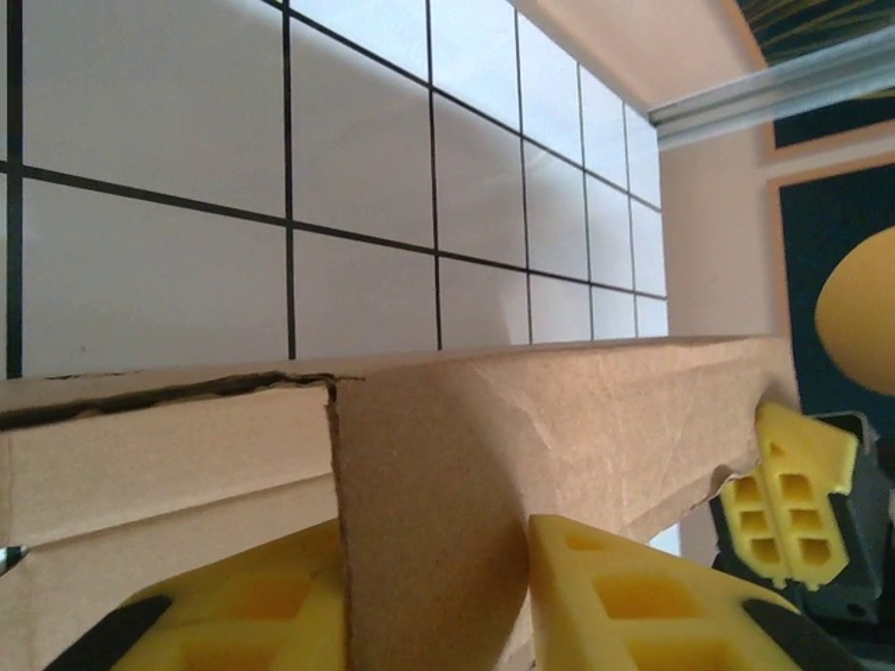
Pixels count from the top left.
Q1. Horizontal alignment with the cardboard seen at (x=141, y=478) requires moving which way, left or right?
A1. left

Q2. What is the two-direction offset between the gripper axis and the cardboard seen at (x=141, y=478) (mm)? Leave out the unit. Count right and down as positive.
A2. (-109, 58)

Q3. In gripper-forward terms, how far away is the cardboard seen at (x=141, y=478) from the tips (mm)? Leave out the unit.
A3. 82

